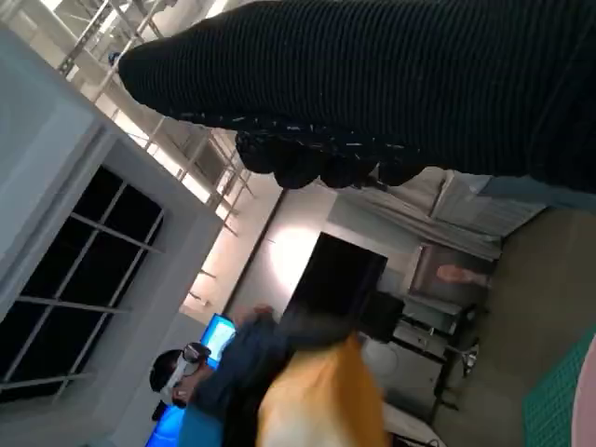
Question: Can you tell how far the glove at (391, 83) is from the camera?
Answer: 6.0 cm from the camera.

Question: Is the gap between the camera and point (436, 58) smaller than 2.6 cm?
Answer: no

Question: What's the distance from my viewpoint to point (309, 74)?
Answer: Around 6.4 cm.

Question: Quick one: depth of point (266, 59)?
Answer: Estimated at 6.7 cm.

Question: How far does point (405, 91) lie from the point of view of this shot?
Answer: 6.0 cm or so.

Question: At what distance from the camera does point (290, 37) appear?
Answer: I'd say 6.5 cm.

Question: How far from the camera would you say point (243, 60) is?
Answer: Roughly 6.9 cm.

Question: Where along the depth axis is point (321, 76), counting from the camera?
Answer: It's about 6.4 cm away.

